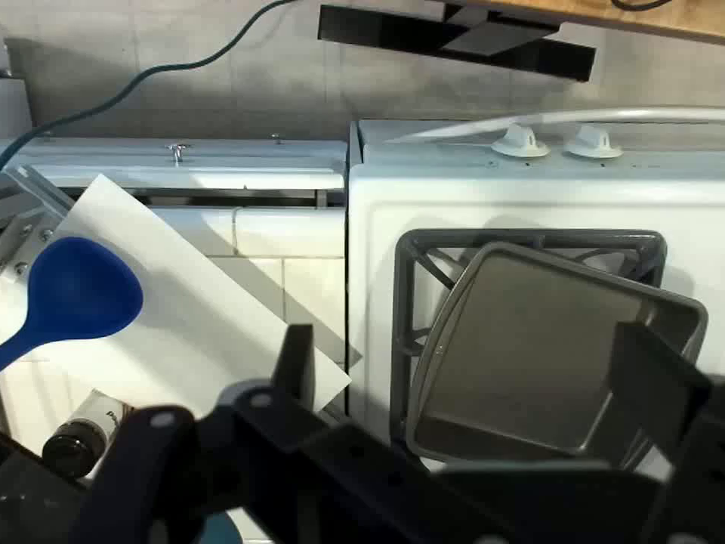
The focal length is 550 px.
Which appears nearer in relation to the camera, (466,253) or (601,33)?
(466,253)

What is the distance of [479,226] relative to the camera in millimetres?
526

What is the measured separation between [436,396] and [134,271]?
12.06 inches

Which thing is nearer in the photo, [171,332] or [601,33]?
[171,332]

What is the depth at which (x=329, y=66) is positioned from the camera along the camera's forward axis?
136.1 cm

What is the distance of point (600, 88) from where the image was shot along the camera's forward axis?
1.403 meters

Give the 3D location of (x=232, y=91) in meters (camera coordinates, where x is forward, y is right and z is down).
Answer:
(1.378, -0.321, -0.449)

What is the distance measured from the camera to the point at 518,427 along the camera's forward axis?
1.840 ft

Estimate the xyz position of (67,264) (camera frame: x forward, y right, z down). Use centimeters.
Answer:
(44.2, -23.5, -0.6)

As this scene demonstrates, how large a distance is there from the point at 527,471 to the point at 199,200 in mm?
510

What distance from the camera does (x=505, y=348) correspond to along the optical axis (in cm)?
54.2

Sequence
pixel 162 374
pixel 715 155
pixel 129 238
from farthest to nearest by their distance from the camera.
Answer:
pixel 715 155 → pixel 162 374 → pixel 129 238

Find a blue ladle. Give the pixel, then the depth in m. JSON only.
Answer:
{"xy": [81, 290], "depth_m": 0.449}

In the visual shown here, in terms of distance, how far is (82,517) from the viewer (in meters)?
0.084

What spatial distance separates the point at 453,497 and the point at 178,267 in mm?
438

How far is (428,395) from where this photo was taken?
1.790 feet

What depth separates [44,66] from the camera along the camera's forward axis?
1.350m

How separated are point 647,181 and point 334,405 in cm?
37.7
